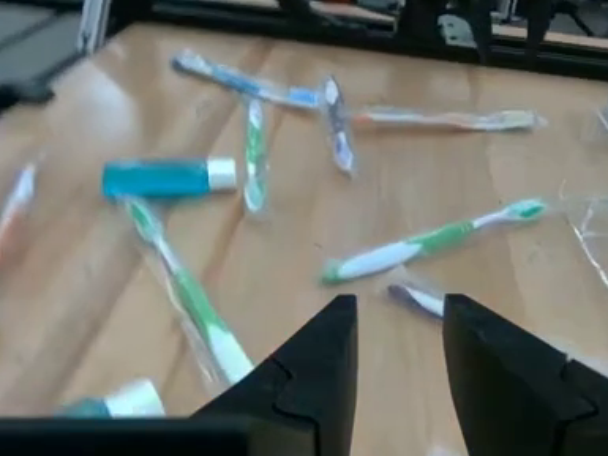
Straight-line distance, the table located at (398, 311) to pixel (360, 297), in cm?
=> ~2.4 cm
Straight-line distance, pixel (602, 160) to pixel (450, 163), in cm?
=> ~15.3 cm
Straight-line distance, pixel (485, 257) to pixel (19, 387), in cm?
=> ~27.9 cm
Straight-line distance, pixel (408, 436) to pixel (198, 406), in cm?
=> ~10.1 cm
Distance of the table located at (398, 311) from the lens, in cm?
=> ~30.0 cm
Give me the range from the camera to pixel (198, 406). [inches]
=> ~9.8 in
